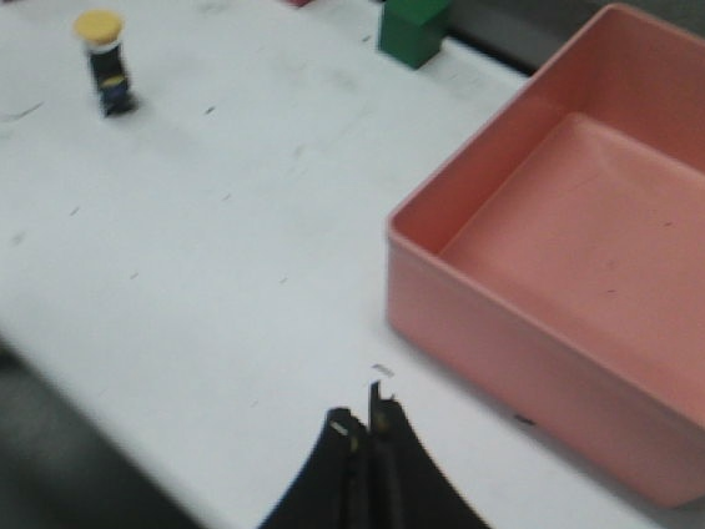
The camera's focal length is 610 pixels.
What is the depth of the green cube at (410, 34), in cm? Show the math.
Actual size ≈ 6.3 cm
Opposite edges: (379, 34), (444, 34)
Size in the image = 444 − 379 = 65 px
Distance from the camera = focal length × actual size ÷ size in the image = 610 × 6.3 ÷ 65 = 59.1 cm
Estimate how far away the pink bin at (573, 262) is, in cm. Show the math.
Actual size ≈ 29.9 cm
Opposite edges: (572, 38), (572, 447)
Size in the image = 447 − 38 = 409 px
Distance from the camera = focal length × actual size ÷ size in the image = 610 × 29.9 ÷ 409 = 44.6 cm
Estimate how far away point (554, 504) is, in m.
0.369
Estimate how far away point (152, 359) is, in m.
0.407
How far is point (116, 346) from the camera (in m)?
0.411
